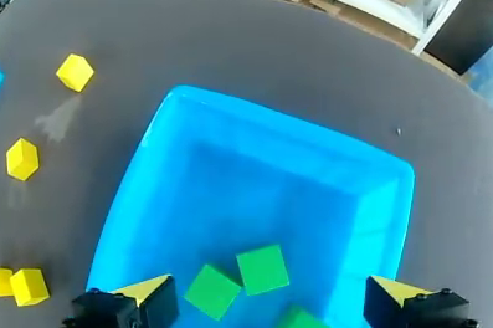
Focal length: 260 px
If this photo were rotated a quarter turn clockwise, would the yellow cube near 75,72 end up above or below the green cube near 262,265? above
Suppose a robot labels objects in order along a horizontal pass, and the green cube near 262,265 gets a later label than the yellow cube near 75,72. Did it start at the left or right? left
